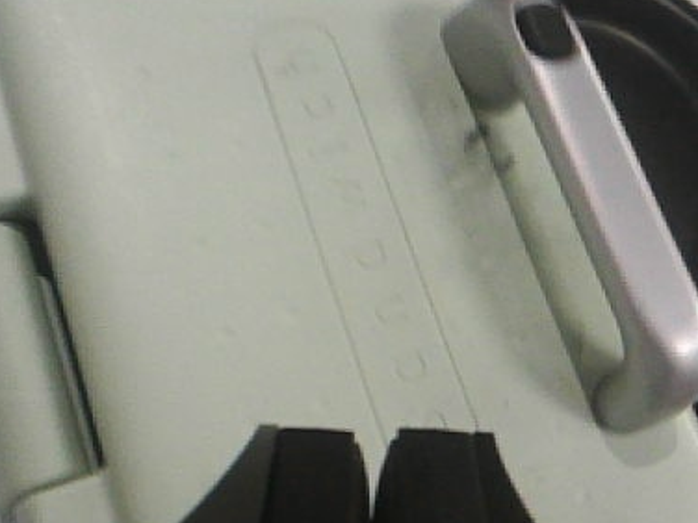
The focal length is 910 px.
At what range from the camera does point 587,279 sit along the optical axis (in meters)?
0.269

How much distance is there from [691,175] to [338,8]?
0.742ft

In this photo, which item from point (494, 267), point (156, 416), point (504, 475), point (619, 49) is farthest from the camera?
point (619, 49)

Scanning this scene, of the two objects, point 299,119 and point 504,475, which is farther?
point 299,119

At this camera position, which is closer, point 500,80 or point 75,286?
point 75,286

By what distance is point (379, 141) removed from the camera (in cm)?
27.1

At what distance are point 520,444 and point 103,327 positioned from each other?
0.387 feet

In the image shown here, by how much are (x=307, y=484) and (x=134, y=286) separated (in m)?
0.153

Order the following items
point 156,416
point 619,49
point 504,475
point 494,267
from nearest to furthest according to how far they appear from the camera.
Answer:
point 504,475
point 156,416
point 494,267
point 619,49

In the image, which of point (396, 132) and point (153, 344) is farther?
point (396, 132)

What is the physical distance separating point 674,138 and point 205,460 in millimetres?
301

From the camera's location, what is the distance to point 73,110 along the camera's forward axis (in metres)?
0.255

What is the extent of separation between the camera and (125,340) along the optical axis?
0.789 feet

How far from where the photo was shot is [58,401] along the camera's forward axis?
0.249 metres

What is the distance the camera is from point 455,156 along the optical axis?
0.274 metres

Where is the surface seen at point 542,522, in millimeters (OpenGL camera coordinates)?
(54, -72, -248)

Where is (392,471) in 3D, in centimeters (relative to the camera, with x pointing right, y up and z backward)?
(0.5, -2.4, -10.4)

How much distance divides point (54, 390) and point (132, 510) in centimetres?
4.2

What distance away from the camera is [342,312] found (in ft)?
0.829

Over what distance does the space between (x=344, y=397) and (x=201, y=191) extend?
6.9cm

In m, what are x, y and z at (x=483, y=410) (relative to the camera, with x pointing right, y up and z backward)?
(0.038, -0.042, -0.252)

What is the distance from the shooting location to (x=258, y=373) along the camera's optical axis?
0.798 ft

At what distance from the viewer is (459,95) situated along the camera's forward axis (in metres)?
0.281
